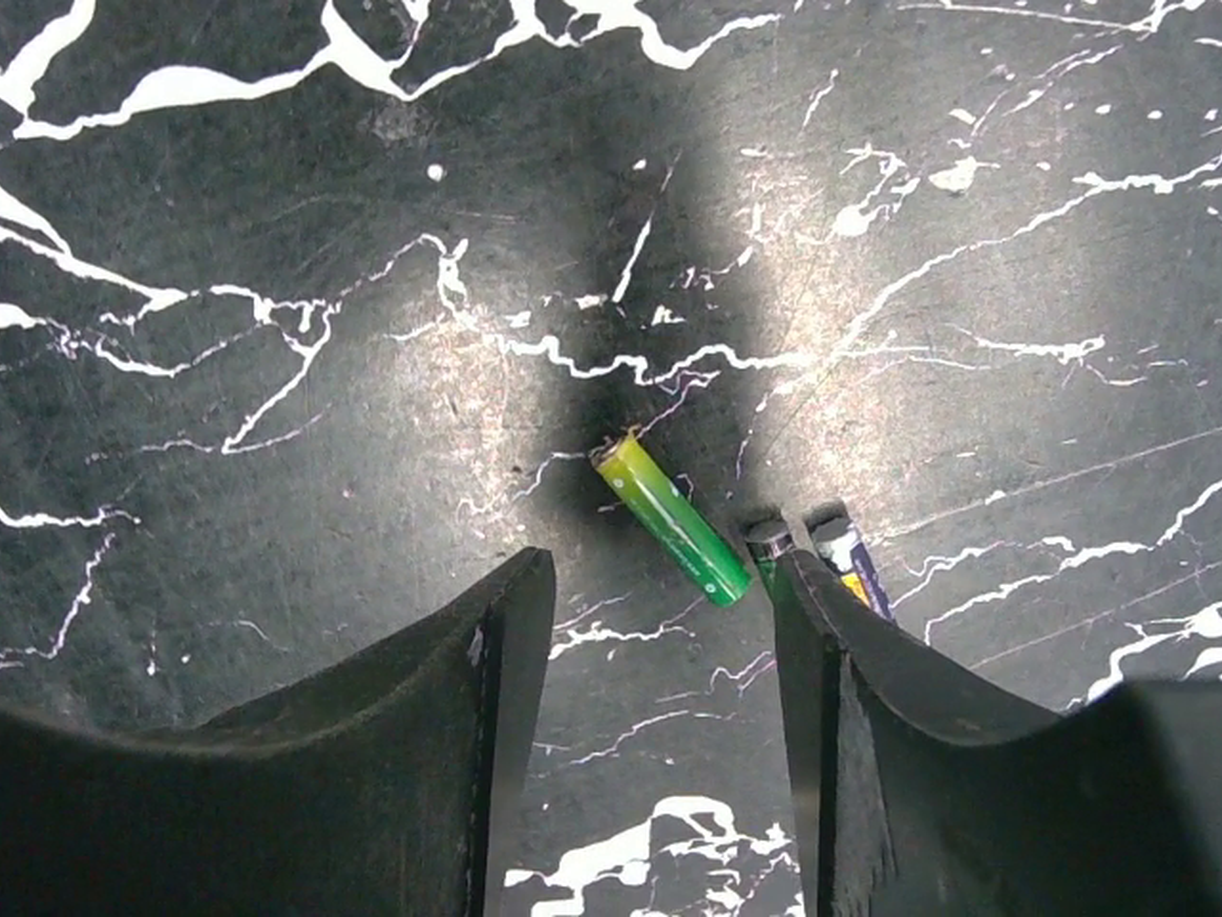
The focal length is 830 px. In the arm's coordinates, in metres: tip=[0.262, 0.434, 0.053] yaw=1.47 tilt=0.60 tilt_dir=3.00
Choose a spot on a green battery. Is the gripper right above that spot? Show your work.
Green battery: pixel (625, 463)
Where the gripper would land: (659, 518)
Offset right in the image ≈ -0.007 m
Offset up in the image ≈ 0.012 m
Image right, in the arm's axes = (cos(yaw), sin(yaw)) = (cos(1.47), sin(1.47)) = (0.101, 0.995)
Image up, in the arm's axes = (-sin(yaw), cos(yaw)) = (-0.995, 0.101)
Move = offset right × image right + offset up × image up = -0.007 × (0.101, 0.995) + 0.012 × (-0.995, 0.101) = (-0.013, -0.006) m
New position = tip + move = (0.262, 0.434) + (-0.013, -0.006) = (0.249, 0.428) m
Length of the move = √((-0.013)² + (-0.006)²) = 0.014 m
Lined up (within 0.02 m)? 0.014 < 0.02, so yes
